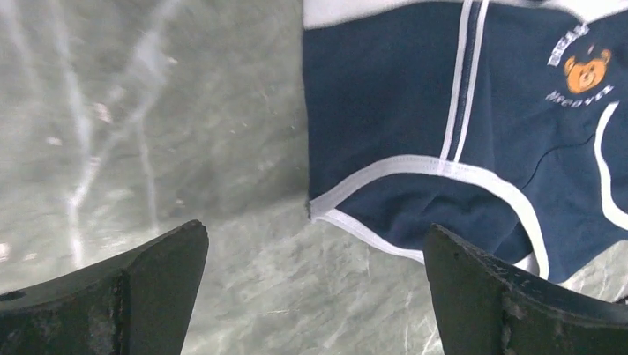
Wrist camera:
which of pixel (38,265) and pixel (162,274) does the camera see from farther away Answer: pixel (38,265)
Work out which of pixel (35,38) and pixel (302,206) is closer to the camera. Answer: pixel (35,38)
What is the distance between the camera and pixel (316,100) in cm? Digits only. Answer: 16.3
does the camera sit more than 20 centimeters from pixel (28,215)
Write 1 for yes and 0 for no. Answer: 0
What depth does the camera see pixel (129,222) at in cm? Digits only. Answer: 16.0
Compute the norm of the vector from pixel (38,265) to pixel (129,222). Report lengths in cm. Digits only. Answer: 3.8
